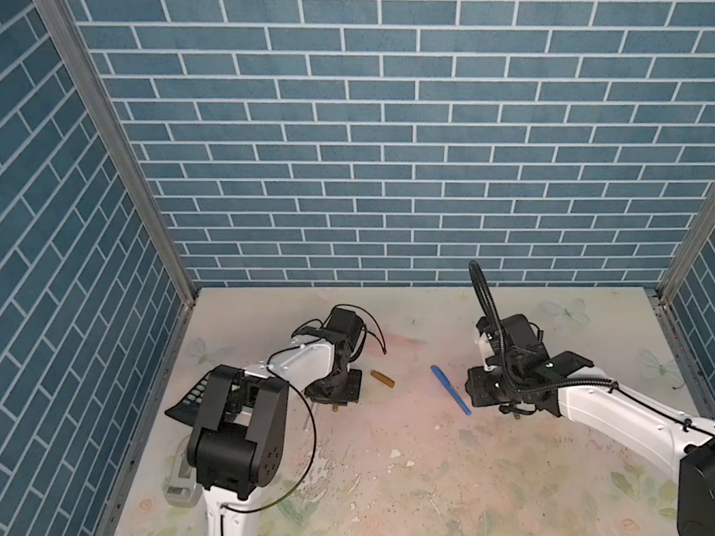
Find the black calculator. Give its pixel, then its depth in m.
(185, 411), 0.986 m
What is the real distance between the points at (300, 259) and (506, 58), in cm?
61.9
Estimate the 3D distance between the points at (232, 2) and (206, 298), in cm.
65.9
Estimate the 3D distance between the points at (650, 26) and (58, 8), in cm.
93.6
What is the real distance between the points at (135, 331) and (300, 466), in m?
0.458
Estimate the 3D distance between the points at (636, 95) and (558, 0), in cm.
23.1
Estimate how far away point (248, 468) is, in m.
0.563
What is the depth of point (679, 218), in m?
1.117
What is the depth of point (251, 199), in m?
1.069
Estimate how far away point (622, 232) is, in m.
1.143
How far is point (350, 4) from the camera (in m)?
0.792
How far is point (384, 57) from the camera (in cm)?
85.1
